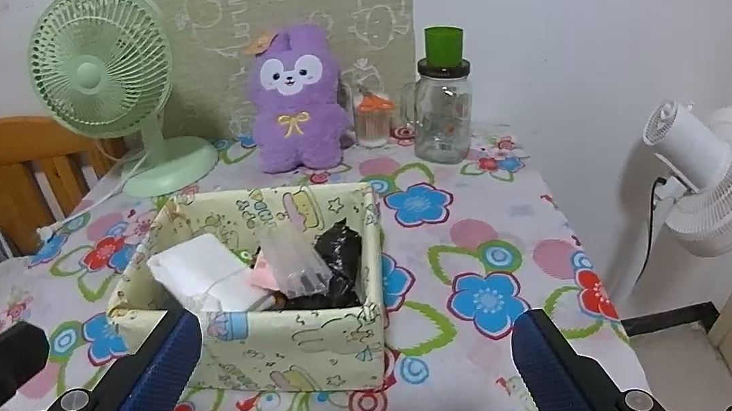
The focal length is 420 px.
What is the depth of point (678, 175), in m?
0.54
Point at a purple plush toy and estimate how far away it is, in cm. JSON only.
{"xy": [300, 125], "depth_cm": 56.0}
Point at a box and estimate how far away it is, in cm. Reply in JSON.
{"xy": [308, 350], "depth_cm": 25.9}
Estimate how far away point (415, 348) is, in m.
0.33
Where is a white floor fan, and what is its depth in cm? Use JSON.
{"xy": [705, 189], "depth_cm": 51.4}
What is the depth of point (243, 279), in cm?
30.6
